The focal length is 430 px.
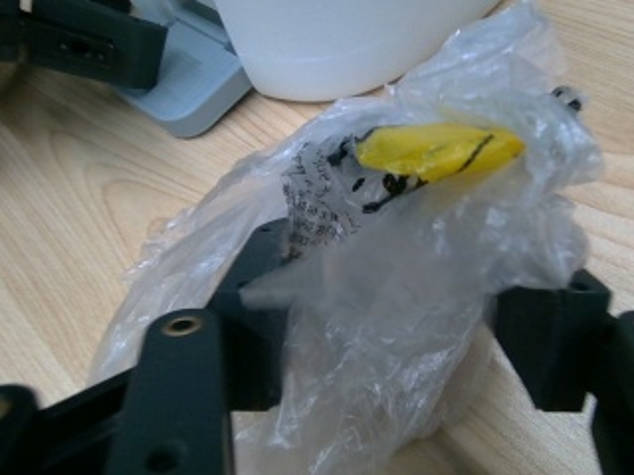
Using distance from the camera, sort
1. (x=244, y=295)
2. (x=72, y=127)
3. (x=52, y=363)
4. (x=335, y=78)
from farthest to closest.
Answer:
(x=72, y=127) → (x=335, y=78) → (x=52, y=363) → (x=244, y=295)

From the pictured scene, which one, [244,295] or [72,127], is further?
[72,127]

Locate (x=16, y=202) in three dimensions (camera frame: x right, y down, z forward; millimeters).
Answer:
(-110, -13, 168)

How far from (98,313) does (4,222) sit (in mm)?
60

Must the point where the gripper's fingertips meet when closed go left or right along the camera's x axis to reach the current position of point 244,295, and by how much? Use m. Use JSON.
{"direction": "left", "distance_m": 0.031}

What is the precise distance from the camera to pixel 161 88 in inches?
6.67

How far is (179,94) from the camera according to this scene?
165 mm

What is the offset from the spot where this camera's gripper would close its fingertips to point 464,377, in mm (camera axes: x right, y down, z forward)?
(18, 28, -7)

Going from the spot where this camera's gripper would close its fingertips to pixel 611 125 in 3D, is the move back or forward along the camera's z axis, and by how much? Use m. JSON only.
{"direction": "forward", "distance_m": 0.025}

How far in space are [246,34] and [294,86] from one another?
0.93 inches

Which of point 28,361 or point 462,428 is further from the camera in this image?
point 28,361

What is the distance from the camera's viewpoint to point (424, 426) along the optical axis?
98 millimetres

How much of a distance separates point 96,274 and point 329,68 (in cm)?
10.3

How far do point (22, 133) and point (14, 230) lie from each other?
5.2 cm

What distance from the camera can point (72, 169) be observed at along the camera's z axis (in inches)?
6.78

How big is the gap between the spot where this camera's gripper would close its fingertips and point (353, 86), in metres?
0.078

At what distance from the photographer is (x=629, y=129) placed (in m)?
0.134

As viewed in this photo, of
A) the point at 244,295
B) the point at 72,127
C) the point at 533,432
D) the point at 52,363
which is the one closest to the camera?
the point at 244,295

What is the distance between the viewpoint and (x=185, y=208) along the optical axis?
0.150 metres

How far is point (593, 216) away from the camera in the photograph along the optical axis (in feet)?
0.396

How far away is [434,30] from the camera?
154mm

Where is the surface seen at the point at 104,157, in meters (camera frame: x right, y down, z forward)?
(-0.081, -0.031, 0.172)

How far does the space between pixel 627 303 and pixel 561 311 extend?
2.32 inches

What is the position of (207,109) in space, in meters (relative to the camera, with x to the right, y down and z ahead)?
(-0.040, -0.047, 0.162)

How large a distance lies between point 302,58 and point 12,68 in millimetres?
157

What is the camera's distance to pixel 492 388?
103 millimetres
